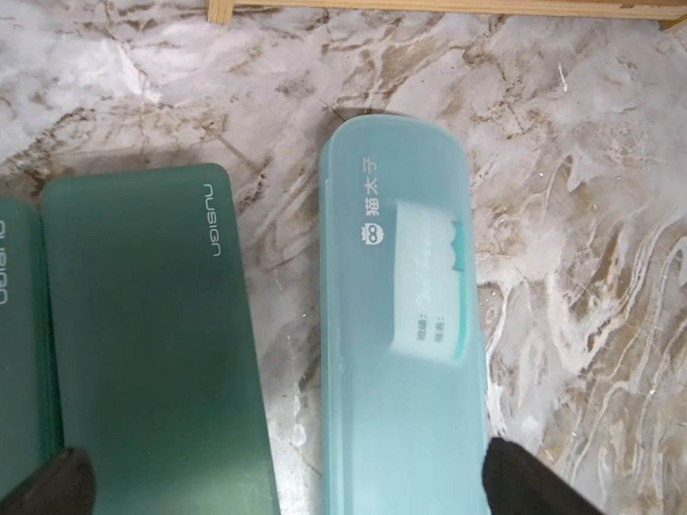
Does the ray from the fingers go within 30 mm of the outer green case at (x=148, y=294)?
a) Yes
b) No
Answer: b
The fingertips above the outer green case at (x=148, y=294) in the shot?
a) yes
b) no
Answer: b
